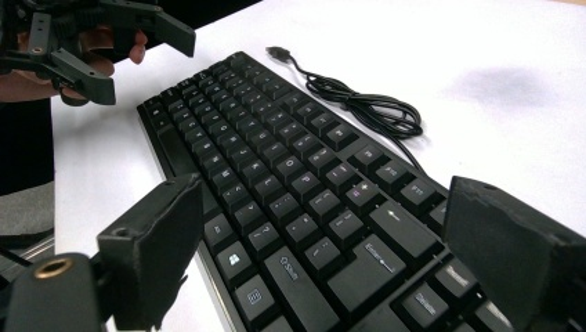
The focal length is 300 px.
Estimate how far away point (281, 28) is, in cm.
40.2
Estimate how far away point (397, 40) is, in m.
0.315
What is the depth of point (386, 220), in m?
0.151
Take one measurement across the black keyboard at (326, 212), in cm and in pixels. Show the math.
Physical size ≈ 12.8 cm
Edges: (208, 268), (417, 170)
Size in pixels = √((417 - 208)² + (268 - 170)²) = 231 px
